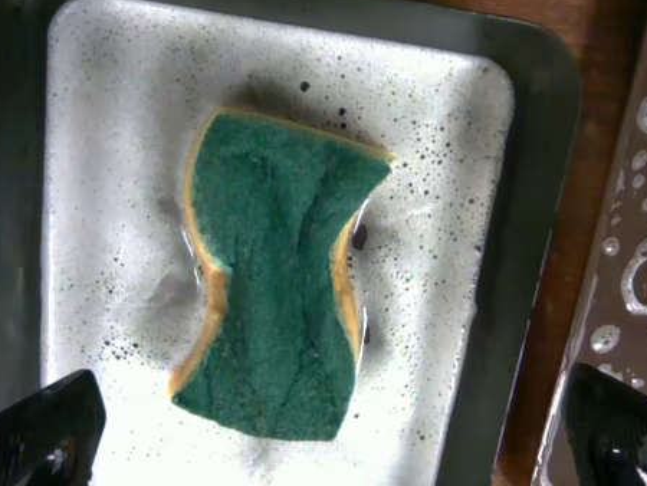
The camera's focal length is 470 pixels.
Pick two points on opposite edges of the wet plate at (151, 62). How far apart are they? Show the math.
Physical size ≈ 17.6 cm
Opposite edges: (42, 228), (473, 300)
Size in pixels = sqrt((473 - 42)^2 + (300 - 228)^2) = 437 px
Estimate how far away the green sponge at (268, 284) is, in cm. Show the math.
Physical size ≈ 11.0 cm
Opposite edges: (244, 432), (295, 124)
Size in pixels = sqrt((295 - 244)^2 + (432 - 124)^2) = 312 px
Depth = focal length * physical size / size in pixels = 470 * 11.0 / 312 = 16.6 cm
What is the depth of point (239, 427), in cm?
16.8
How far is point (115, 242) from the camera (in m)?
0.180
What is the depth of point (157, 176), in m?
0.177
